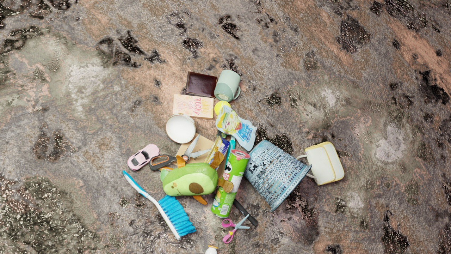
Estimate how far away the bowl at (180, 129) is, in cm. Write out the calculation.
Edge pixels: (165, 129), (195, 129)
Actual size ≈ 11.1 cm
Size in pixels = 195 − 165 = 30 px
Focal length ≈ 320 px
Distance from the camera = focal length × actual size / size in pixels = 320 × 11.1 / 30 = 118.4 cm
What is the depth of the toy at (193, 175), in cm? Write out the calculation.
Edge pixels: (162, 183), (232, 183)
Actual size ≈ 23.6 cm
Size in pixels = 232 − 162 = 70 px
Distance from the camera = focal length × actual size / size in pixels = 320 × 23.6 / 70 = 107.9 cm
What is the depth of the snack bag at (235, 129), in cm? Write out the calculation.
Edge pixels: (214, 109), (254, 141)
Actual size ≈ 19.6 cm
Size in pixels = √((254 − 214)² + (141 − 109)²) = 51 px
Distance from the camera = focal length × actual size / size in pixels = 320 × 19.6 / 51 = 123.0 cm
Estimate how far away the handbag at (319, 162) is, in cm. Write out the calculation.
Edge pixels: (312, 145), (328, 183)
Actual size ≈ 16.6 cm
Size in pixels = √((328 − 312)² + (183 − 145)²) = 41 px
Distance from the camera = focal length × actual size / size in pixels = 320 × 16.6 / 41 = 129.6 cm
